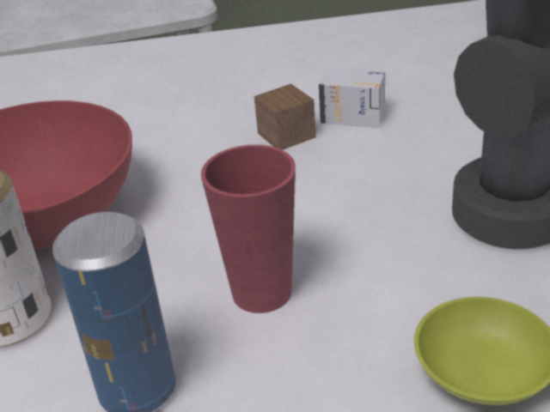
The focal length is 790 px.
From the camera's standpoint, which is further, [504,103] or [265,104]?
[265,104]

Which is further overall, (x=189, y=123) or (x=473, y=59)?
(x=189, y=123)

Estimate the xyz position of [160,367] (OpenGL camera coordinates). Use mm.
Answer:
(-73, -103, -501)

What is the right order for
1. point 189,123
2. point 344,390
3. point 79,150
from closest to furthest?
point 344,390 < point 79,150 < point 189,123

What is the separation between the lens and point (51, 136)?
748mm

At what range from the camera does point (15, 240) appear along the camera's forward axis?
0.541 metres

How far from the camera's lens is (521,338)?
53.3 cm

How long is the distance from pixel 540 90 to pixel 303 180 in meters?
0.249

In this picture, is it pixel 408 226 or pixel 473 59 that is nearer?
pixel 473 59

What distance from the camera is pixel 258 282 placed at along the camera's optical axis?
0.565 m

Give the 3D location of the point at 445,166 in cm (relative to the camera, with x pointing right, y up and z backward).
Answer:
(15.8, 3.7, -72.8)

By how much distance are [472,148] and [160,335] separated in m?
0.388

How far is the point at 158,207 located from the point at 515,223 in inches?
12.11

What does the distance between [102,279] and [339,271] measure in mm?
230

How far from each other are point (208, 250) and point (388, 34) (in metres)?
0.451

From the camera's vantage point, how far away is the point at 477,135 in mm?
767

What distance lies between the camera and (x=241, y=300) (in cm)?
58.3

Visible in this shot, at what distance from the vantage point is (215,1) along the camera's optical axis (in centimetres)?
278.6

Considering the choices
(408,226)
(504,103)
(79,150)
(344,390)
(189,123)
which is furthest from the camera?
(189,123)

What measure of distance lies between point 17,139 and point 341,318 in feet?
1.204

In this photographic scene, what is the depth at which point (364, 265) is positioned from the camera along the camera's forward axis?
0.621 meters

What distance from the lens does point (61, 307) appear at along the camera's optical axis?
60.8cm

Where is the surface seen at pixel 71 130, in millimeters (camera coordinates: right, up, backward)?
(-192, 71, -745)
